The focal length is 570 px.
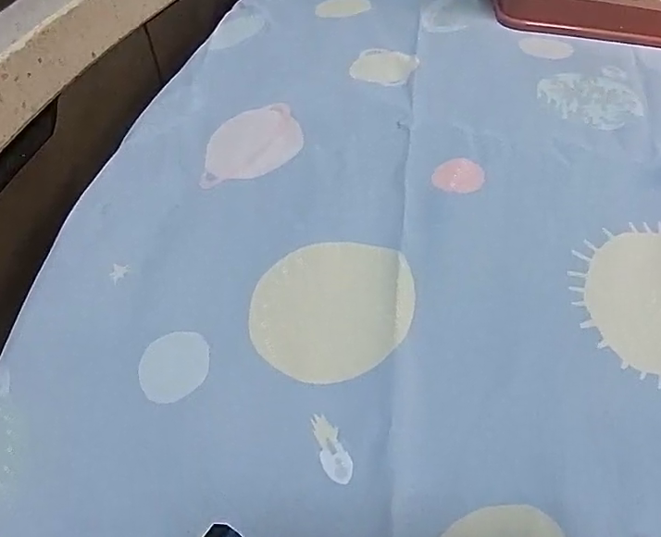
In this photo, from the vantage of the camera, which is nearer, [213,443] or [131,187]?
[213,443]

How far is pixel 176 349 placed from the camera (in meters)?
0.17

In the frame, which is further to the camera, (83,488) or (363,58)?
(363,58)

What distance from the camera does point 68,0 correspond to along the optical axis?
282 millimetres

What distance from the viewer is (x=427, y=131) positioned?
8.97 inches

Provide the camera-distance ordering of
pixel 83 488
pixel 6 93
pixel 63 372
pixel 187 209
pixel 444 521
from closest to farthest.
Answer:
pixel 444 521 → pixel 83 488 → pixel 63 372 → pixel 187 209 → pixel 6 93

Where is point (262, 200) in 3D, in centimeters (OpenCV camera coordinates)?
(-2.6, -2.6, 21.3)

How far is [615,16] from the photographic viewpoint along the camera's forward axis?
0.906 ft

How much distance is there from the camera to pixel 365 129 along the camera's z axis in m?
0.23

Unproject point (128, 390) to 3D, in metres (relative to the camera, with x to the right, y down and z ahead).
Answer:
(-0.063, 0.035, 0.165)

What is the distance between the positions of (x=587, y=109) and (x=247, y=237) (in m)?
0.16

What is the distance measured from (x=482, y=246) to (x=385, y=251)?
32 mm

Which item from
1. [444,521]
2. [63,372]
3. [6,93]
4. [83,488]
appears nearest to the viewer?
[444,521]

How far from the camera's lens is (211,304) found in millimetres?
182

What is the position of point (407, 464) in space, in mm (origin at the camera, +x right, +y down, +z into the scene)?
(19, 49, 136)

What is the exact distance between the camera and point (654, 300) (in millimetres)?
158

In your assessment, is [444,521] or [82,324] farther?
[82,324]

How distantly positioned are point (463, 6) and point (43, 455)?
1.046 feet

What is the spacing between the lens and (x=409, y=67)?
268mm

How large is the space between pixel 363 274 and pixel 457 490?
0.08 meters

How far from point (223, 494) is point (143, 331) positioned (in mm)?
65

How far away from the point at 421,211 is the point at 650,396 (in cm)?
9.8

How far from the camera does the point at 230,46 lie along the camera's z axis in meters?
0.31
